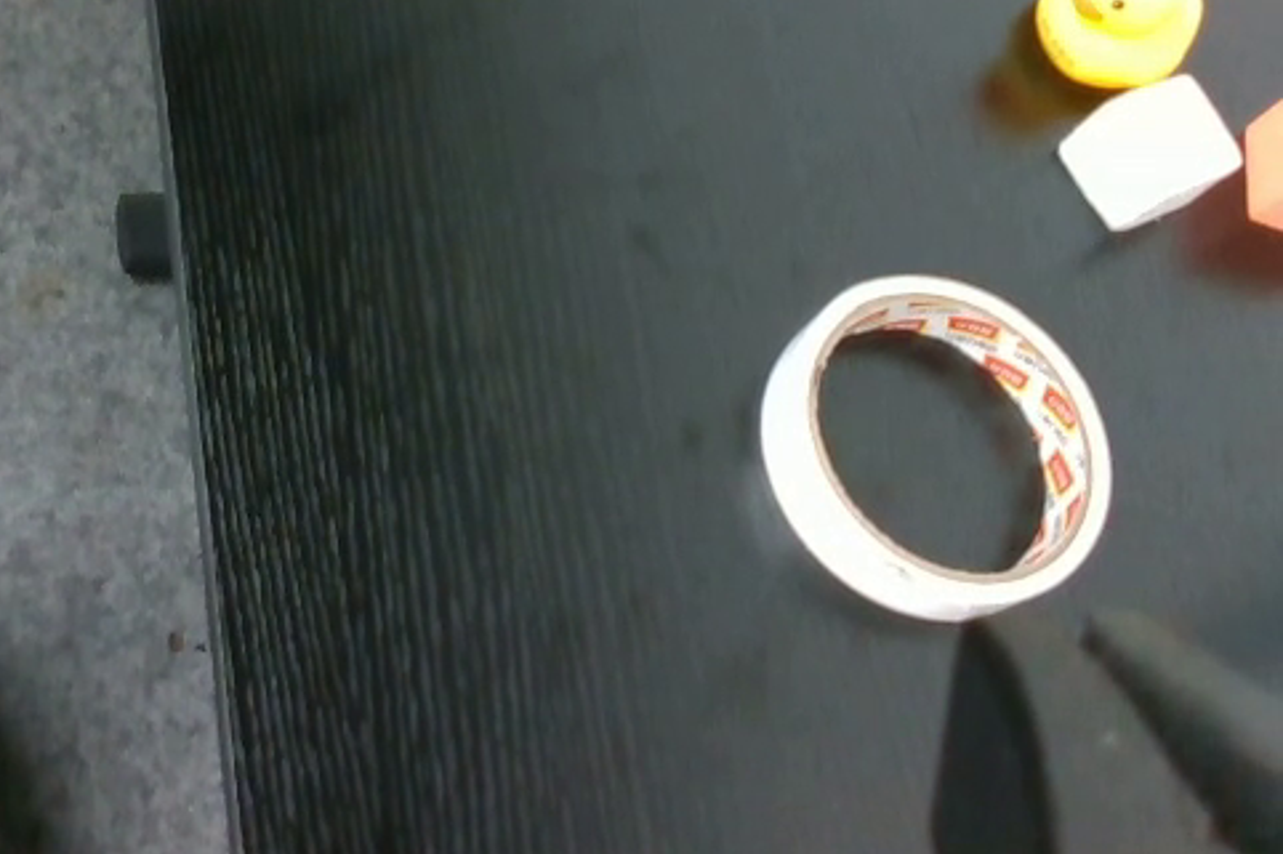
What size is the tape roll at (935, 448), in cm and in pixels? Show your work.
Physical size ≈ 9.1 cm
Edge pixels: (809, 324), (1063, 578)
Size in pixels = √((1063 − 809)² + (578 − 324)²) = 359 px
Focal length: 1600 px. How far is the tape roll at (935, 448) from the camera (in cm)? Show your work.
Distance from the camera = focal length × physical size / size in pixels = 1600 × 9.1 / 359 = 40.6 cm
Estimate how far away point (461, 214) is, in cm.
43.2
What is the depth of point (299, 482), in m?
0.396
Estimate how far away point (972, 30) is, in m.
0.499
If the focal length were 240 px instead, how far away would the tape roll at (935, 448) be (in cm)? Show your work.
Distance from the camera = focal length × physical size / size in pixels = 240 × 9.1 / 359 = 6.1 cm
